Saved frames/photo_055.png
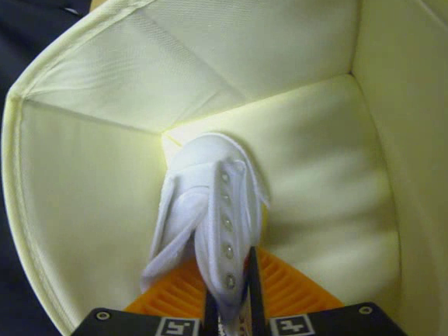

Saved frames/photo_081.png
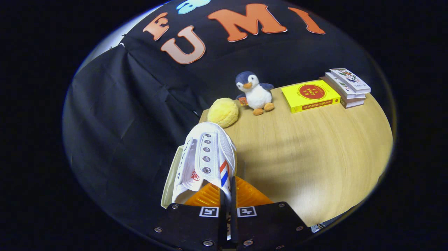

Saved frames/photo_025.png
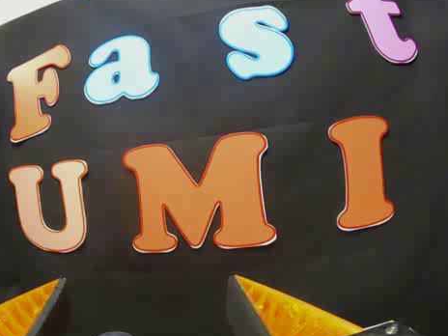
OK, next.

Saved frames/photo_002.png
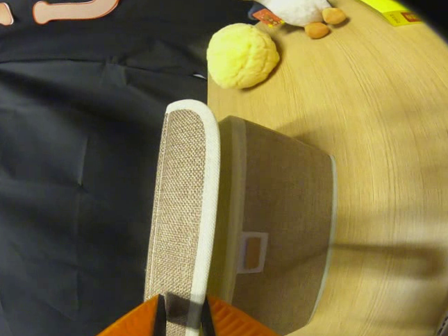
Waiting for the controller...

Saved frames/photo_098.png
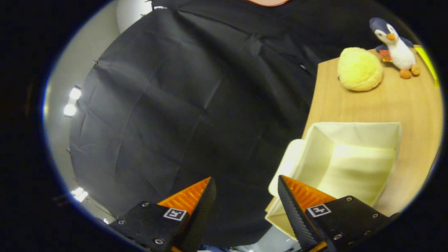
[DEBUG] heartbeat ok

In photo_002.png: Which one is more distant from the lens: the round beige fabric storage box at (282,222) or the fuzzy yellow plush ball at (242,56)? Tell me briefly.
Probably the fuzzy yellow plush ball.

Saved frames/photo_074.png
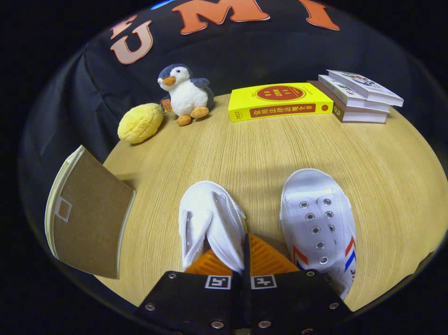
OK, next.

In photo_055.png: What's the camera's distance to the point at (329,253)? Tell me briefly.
Roughly 19.5 centimetres.

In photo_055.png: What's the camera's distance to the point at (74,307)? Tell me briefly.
10.2 centimetres.

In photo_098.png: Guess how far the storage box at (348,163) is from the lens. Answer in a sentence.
It's roughly 22.8 centimetres from the lens.

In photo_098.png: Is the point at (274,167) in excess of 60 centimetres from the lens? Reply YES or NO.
YES

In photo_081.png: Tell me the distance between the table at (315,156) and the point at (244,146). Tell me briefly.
roughly 27.5 centimetres

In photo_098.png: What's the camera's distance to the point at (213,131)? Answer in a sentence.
The camera is 79.4 centimetres from the point at (213,131).

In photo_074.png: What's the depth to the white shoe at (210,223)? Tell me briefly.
12.3 centimetres or so.

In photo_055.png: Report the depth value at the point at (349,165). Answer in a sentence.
The point at (349,165) sits about 18.5 centimetres away.

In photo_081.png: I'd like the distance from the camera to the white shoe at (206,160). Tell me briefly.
Approximately 13.3 centimetres.

